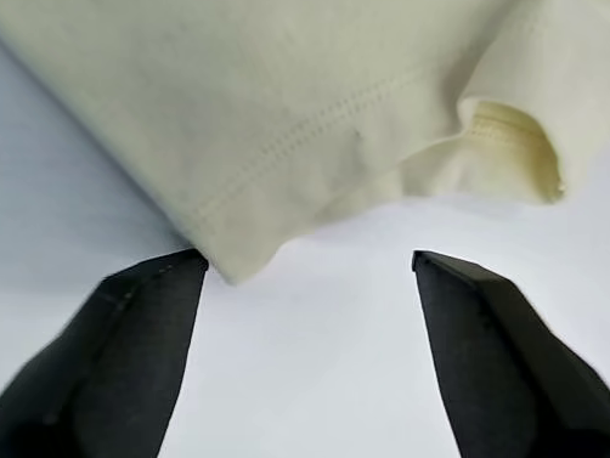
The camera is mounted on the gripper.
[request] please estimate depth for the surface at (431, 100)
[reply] The camera sees the surface at (431, 100) at a depth of 8.9 cm.
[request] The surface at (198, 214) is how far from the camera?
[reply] The surface at (198, 214) sits 8.3 cm from the camera.
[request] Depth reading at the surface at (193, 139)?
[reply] The depth of the surface at (193, 139) is 8.0 cm.
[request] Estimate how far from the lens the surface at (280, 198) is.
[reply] Seen from the camera, the surface at (280, 198) lies at a depth of 8.6 cm.
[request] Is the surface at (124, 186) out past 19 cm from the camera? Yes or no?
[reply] No
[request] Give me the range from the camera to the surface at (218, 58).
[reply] In camera coordinates, the surface at (218, 58) has a depth of 7.7 cm.
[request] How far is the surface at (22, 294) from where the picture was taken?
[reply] Measured from the camera, the surface at (22, 294) is 9.2 cm away.
